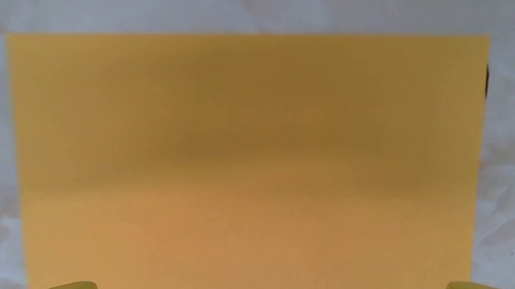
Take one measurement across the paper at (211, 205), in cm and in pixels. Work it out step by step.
Physical size ≈ 18.9 cm
Opposite edges: (21, 205), (474, 205)
Size in the image = 474 − 21 = 453 px
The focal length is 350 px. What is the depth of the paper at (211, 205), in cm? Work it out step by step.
Depth = focal length × physical size ÷ size in the image = 350 × 18.9 ÷ 453 = 14.6 cm
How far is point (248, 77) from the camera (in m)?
0.137
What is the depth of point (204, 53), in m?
0.136
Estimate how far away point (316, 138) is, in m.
0.140
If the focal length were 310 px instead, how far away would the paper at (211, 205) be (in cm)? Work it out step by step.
Depth = focal length × physical size ÷ size in the image = 310 × 18.9 ÷ 453 = 12.9 cm
